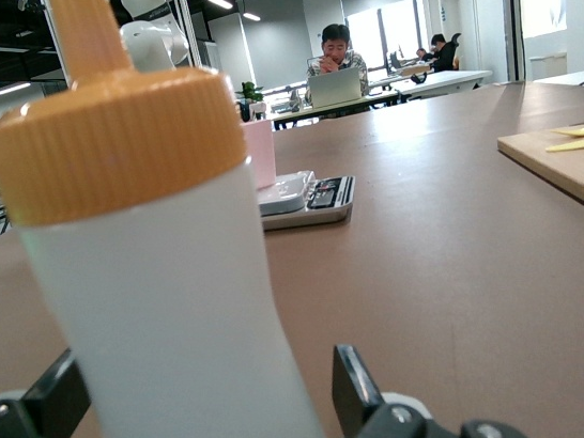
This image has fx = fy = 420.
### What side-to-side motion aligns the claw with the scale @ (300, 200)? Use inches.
right: 3.0 inches

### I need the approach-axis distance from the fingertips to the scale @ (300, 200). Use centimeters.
around 31.0 centimeters

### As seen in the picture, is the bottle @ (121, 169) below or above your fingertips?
above

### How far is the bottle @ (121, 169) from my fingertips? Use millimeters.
around 119 millimeters

